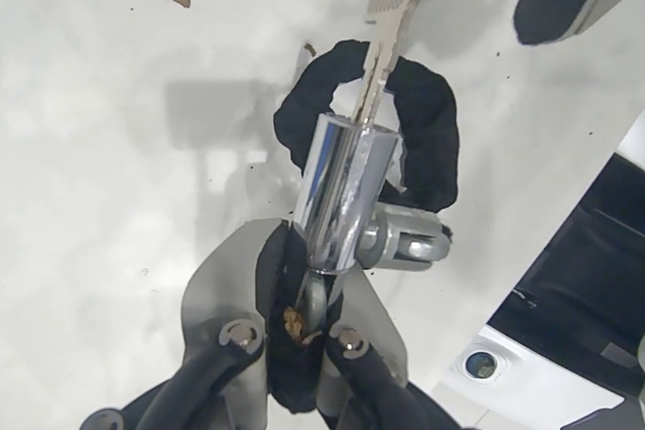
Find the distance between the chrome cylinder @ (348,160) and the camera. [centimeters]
7.9 cm or so.
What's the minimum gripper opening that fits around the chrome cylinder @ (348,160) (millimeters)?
About 17 mm.
